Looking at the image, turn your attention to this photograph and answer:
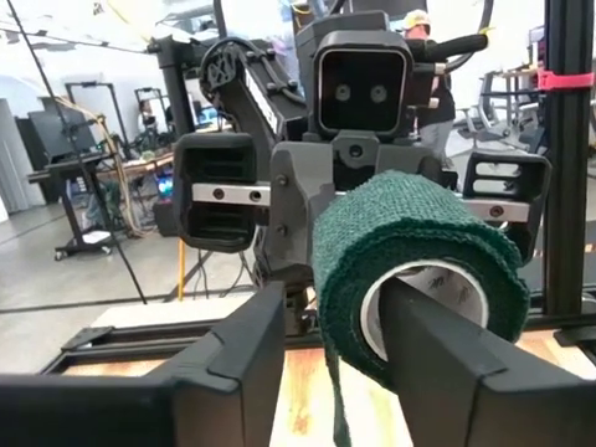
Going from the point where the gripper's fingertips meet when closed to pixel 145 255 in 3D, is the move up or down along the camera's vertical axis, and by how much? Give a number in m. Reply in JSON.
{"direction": "down", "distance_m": 0.284}

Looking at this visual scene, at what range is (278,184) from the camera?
0.627 feet

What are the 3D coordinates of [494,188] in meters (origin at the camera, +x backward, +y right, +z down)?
(-0.204, 0.100, -0.018)

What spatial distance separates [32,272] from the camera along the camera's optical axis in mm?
3929

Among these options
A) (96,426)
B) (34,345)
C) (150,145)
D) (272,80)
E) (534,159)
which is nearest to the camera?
(96,426)

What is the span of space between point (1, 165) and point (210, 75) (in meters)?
6.01

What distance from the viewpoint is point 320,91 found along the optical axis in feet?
0.69

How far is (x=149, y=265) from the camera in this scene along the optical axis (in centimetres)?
362.1

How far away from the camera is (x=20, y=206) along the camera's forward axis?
5311 millimetres

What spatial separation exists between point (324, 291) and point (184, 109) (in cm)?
100.7

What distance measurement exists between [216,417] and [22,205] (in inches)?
253.26

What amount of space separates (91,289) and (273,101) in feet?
11.09

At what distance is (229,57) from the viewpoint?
0.45 meters

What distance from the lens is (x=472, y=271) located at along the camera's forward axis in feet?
0.30

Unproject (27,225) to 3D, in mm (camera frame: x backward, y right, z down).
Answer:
(-5236, -3531, 23)

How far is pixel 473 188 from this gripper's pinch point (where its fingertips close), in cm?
13.2

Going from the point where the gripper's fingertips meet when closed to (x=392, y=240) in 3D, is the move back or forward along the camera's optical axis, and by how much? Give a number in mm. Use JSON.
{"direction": "back", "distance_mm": 20}

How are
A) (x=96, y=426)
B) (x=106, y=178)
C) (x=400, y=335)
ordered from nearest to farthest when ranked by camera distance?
(x=96, y=426) → (x=400, y=335) → (x=106, y=178)

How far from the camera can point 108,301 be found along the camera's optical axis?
299.4 cm

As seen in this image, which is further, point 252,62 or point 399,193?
point 252,62

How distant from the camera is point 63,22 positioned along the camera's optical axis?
4.55 metres

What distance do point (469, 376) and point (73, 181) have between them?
4.98m

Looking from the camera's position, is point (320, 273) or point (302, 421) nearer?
point (320, 273)

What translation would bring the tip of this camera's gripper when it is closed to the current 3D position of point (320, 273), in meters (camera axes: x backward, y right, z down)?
(0.008, -0.005, -0.008)

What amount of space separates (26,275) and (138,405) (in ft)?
15.32

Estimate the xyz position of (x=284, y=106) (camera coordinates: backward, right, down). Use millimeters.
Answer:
(-395, -13, -115)

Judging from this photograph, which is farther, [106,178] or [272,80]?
[106,178]
